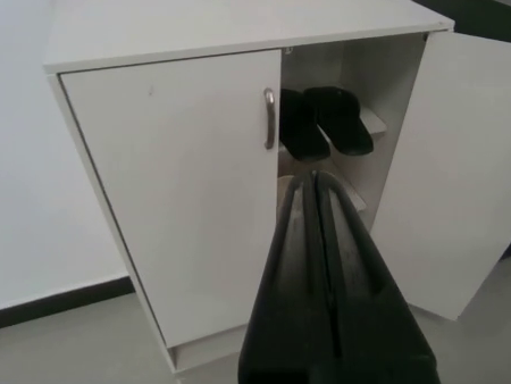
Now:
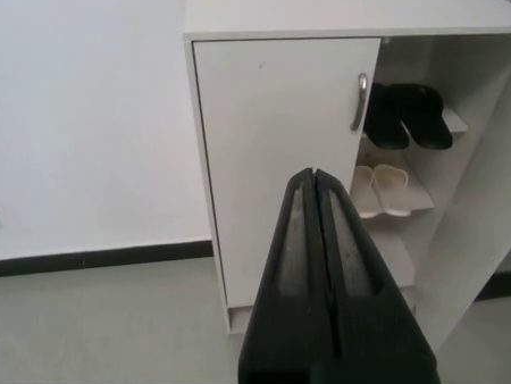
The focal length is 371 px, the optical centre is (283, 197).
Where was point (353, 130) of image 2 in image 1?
[268, 147]
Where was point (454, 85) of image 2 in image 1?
[369, 85]
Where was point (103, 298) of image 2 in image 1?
[24, 357]
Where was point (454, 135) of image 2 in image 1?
[374, 137]
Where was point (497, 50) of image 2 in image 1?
[404, 48]
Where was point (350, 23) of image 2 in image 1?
[244, 35]
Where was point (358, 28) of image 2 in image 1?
[253, 41]
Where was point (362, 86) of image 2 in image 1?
[270, 101]
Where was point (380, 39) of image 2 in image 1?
[281, 50]
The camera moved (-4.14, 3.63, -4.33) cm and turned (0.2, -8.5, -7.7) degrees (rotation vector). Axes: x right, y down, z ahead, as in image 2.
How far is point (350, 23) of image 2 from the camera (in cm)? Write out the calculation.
Match in image 1: (244, 35)
Lens distortion: small
With the camera's turn undone = (244, 35) rotated by (-0.2, 8.5, 7.7) degrees = (321, 37)
Parallax in x = 321 - 350 = -29 px
Pixels from centre = 321 - 283 = 38 px
Depth = (focal length × move right - pixels from centre × move ahead) / parallax = (371 × (-4.14) - 38 × (-4.33)) / (-29) = (-1535.94 - (-164.54)) / (-29) = -1371.4 / (-29) = 47.3 cm
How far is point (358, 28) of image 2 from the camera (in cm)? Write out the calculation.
Match in image 1: (253, 41)
Lens distortion: small
With the camera's turn undone = (253, 41) rotated by (-0.2, 8.5, 7.7) degrees = (329, 43)
Parallax in x = 329 - 358 = -29 px
Pixels from centre = 329 - 283 = 46 px
Depth = (focal length × move right - pixels from centre × move ahead) / parallax = (371 × (-4.14) - 46 × (-4.33)) / (-29) = (-1535.94 - (-199.18)) / (-29) = -1336.76 / (-29) = 46.1 cm
